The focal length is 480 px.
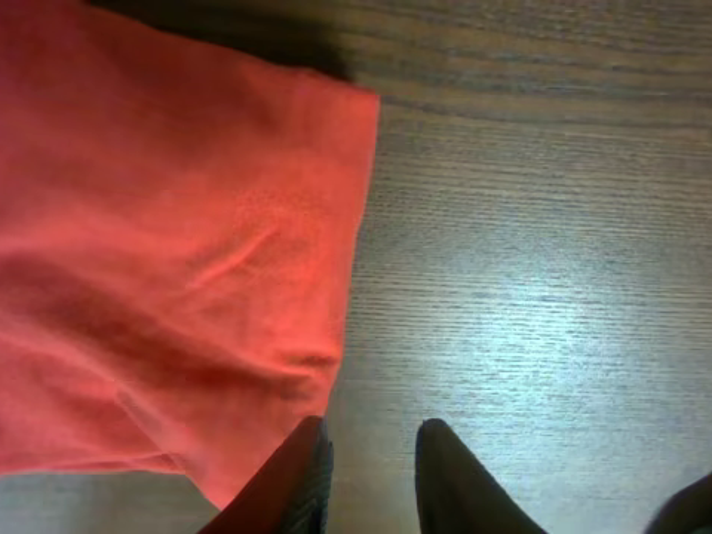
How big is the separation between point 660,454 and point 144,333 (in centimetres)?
26.0

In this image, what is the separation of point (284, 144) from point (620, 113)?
0.124 meters

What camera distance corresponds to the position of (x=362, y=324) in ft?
0.672

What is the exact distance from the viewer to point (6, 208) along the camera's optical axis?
165 mm

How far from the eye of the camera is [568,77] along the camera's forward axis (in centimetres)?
16.9

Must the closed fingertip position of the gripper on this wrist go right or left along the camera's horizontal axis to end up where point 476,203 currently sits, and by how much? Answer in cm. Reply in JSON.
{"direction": "right", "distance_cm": 4.4}

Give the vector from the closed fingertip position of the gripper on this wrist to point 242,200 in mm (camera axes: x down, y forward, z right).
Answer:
(-57, 68, -41)

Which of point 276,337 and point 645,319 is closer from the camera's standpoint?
point 276,337

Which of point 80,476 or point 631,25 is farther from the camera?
point 80,476

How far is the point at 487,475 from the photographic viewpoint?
68 mm

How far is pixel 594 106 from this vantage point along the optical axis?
0.173 metres

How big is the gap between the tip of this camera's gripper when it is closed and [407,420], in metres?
0.140

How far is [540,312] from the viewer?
208 millimetres

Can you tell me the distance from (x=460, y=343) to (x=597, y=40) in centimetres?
12.8

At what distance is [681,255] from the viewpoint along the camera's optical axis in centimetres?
20.0

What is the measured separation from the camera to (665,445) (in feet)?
0.804

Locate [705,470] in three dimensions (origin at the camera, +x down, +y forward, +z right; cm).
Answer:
(11.2, 25.5, 19.1)

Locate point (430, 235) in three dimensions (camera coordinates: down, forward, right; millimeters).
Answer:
(-13, 190, 30)

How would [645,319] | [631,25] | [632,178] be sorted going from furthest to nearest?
[645,319] > [632,178] > [631,25]

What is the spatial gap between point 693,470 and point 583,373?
103 millimetres

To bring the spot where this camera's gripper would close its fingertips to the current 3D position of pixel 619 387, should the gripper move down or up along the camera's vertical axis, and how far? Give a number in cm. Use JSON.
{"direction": "down", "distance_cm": 2.4}

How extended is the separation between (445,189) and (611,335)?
0.108 metres

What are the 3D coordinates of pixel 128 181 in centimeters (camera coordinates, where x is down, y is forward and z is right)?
(-2.8, 16.0, -7.5)

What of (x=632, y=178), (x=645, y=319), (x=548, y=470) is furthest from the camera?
(x=548, y=470)

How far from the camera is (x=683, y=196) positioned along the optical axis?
189mm

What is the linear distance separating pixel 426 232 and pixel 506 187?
0.115 feet

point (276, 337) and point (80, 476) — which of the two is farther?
point (80, 476)
